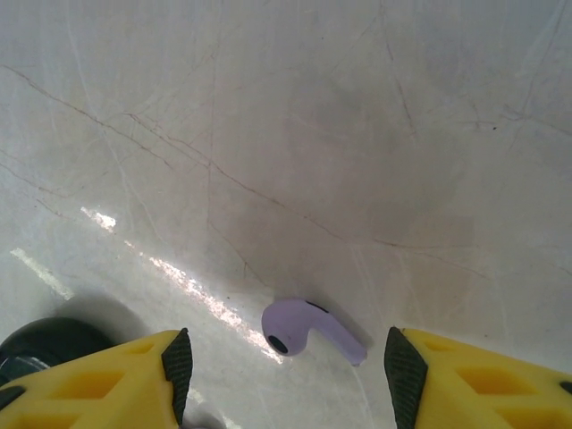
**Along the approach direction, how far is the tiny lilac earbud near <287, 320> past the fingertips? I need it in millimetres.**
approximately 13 millimetres

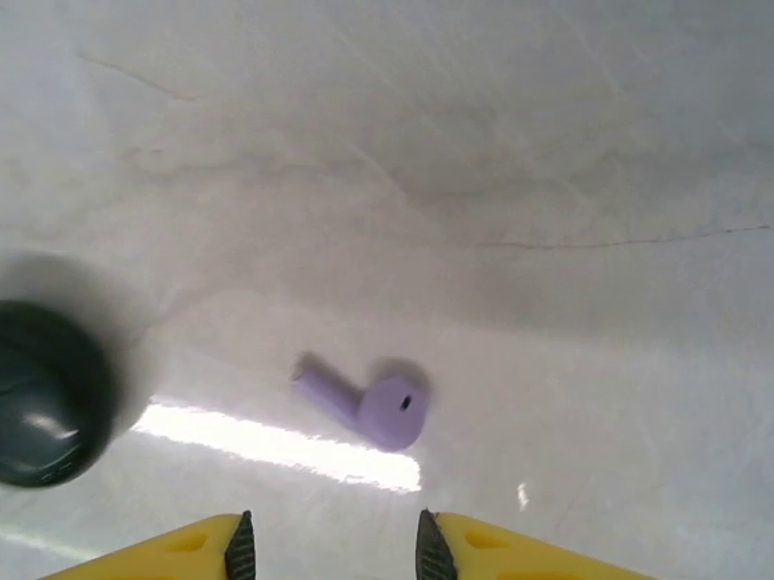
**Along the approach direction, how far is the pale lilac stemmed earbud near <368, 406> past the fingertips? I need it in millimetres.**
approximately 45 millimetres

